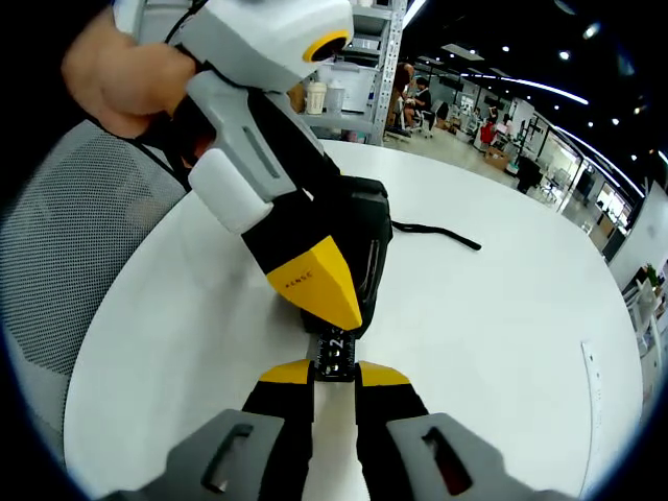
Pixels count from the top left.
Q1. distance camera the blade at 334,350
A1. approximately 11.8 centimetres

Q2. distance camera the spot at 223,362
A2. approximately 11.7 centimetres

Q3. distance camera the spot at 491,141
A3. approximately 335.7 centimetres

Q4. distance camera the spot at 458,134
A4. approximately 398.5 centimetres

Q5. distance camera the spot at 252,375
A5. approximately 11.5 centimetres

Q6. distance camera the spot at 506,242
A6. approximately 24.5 centimetres

